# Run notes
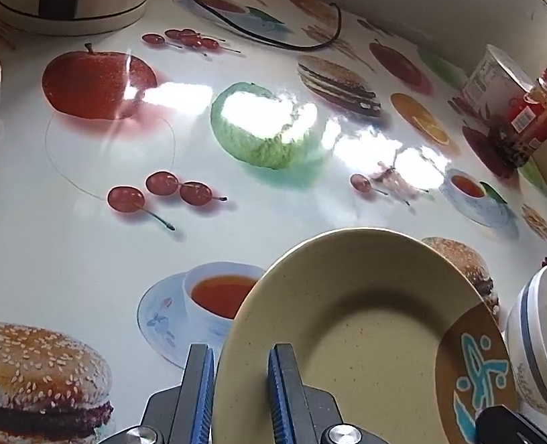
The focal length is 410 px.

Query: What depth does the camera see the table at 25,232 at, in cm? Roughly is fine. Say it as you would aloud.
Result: Eighteen centimetres.
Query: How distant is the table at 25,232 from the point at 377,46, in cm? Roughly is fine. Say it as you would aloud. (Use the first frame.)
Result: Forty-seven centimetres.
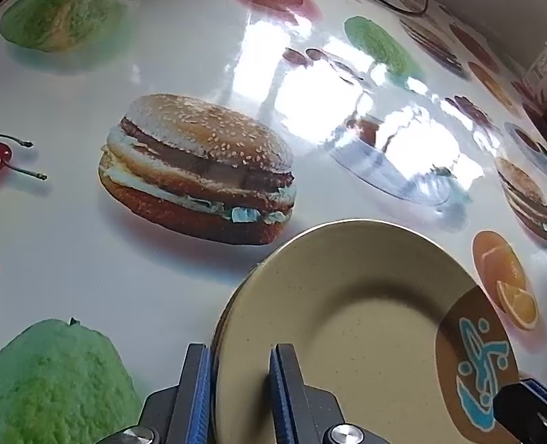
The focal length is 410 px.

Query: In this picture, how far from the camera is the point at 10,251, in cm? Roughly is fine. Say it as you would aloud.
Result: Thirteen centimetres.
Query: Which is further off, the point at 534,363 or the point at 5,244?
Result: The point at 534,363.
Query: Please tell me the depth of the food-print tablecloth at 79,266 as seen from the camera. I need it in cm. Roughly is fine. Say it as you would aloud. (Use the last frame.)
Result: Fourteen centimetres.
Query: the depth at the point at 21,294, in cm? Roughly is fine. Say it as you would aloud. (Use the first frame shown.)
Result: Sixteen centimetres.
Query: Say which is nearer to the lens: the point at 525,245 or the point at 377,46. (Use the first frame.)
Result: The point at 525,245.
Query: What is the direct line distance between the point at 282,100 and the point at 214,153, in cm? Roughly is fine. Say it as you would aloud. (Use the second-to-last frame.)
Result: Ten centimetres.
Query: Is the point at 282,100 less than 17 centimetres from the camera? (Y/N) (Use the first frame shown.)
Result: N.
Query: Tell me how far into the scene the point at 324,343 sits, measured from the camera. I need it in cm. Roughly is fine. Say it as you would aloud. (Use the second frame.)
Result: Fourteen centimetres.
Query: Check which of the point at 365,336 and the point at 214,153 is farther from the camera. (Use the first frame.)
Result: The point at 214,153.
